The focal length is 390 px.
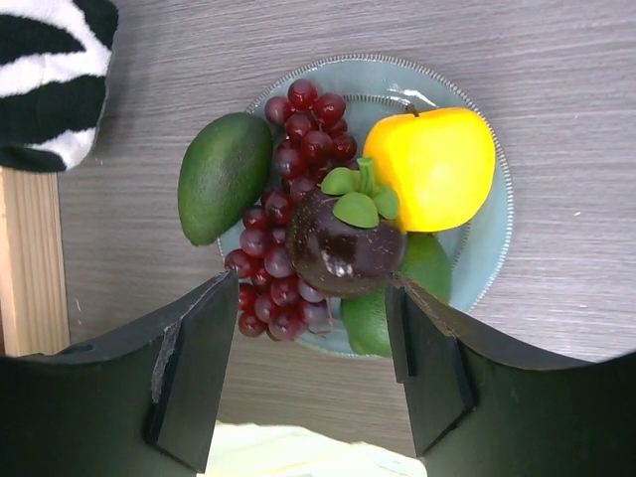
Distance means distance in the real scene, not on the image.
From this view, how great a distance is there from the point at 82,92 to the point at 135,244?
13.9cm

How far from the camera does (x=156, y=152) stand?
1.124 ft

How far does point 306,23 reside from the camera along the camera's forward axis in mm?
295

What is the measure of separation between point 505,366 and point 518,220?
0.239 metres

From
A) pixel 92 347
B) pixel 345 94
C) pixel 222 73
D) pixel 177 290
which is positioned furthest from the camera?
pixel 177 290

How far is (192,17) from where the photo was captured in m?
0.319

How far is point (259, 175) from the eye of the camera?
26.3 centimetres

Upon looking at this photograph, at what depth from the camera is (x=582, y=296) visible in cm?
26.5

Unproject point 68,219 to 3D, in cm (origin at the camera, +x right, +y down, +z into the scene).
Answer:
(-24.6, -1.8, 37.8)

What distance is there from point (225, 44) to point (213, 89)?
3.7 cm

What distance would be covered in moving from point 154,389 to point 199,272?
0.275 meters

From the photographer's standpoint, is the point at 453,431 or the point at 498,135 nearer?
the point at 453,431

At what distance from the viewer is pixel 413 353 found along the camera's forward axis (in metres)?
0.110

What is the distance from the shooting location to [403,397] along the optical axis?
30.7cm

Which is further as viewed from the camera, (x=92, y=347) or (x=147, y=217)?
(x=147, y=217)

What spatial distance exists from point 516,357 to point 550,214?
0.771ft

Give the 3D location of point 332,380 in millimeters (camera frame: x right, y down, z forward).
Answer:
(11, 118, 321)

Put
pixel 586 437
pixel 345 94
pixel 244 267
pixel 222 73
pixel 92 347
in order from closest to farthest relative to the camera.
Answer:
pixel 586 437 < pixel 92 347 < pixel 244 267 < pixel 345 94 < pixel 222 73

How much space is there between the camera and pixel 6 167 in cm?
31.0

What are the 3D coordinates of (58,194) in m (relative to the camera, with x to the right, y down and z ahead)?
(-0.256, -0.043, 0.378)

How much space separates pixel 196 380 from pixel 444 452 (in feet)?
0.209

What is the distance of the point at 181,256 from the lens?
1.140ft

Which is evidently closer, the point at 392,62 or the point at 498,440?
the point at 498,440
